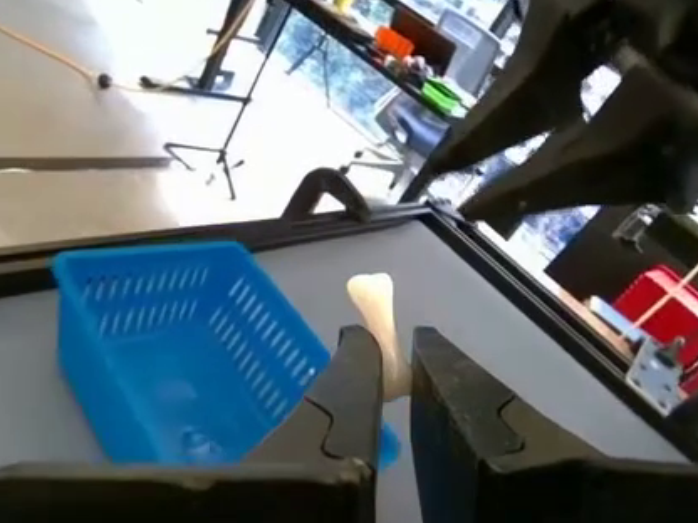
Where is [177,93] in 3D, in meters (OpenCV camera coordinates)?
(-0.865, -0.847, 2.668)

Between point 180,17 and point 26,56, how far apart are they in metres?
1.409

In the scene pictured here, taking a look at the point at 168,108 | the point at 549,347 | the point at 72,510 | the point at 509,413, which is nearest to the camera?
the point at 72,510

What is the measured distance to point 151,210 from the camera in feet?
6.066

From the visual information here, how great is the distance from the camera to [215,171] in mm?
2269

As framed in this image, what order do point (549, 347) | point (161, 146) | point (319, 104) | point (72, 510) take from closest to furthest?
1. point (72, 510)
2. point (549, 347)
3. point (161, 146)
4. point (319, 104)

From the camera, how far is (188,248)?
295 millimetres

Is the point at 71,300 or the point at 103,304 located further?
the point at 103,304

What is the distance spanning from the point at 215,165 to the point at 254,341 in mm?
2129

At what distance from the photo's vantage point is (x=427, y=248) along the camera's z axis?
2.010ft

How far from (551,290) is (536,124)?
1.592ft

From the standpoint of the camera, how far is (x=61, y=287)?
234mm

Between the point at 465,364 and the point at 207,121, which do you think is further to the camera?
the point at 207,121

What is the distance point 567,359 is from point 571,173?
0.435 metres

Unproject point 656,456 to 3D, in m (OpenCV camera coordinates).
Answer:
(0.284, 0.181, 0.516)

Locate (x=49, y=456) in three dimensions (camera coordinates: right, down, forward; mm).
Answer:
(-131, 85, 230)

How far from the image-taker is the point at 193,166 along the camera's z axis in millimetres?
2214

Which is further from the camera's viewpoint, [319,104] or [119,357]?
[319,104]

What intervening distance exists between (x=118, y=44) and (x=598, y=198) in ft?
10.104

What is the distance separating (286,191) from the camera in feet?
8.045

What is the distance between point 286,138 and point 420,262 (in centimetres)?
248.8

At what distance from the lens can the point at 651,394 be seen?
0.577 metres

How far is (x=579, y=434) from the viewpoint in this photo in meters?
0.478
